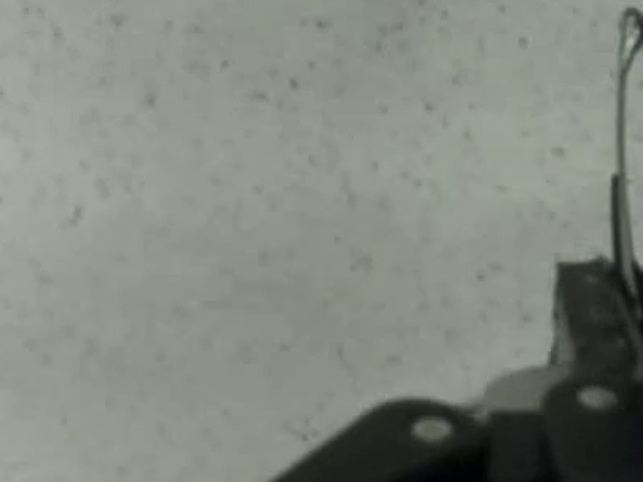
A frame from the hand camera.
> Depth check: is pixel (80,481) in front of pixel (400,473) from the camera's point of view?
nope
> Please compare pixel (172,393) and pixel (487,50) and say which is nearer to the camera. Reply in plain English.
Of pixel (172,393) and pixel (487,50), nearest the camera position is pixel (487,50).
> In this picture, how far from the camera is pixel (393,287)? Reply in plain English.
The distance from the camera to pixel (393,287) is 276 mm.
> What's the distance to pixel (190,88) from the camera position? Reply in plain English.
The camera sees pixel (190,88) at a depth of 253 mm.
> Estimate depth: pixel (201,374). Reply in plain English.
As far as I can tell, pixel (201,374) is 289 mm from the camera.
